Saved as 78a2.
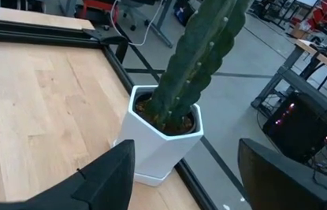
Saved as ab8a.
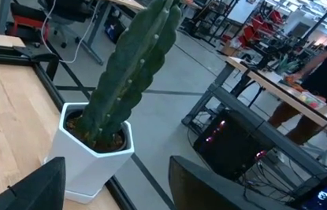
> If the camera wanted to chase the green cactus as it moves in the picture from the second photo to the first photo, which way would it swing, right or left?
right
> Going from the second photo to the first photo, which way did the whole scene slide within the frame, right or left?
right
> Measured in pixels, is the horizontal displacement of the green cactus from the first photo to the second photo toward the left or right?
left
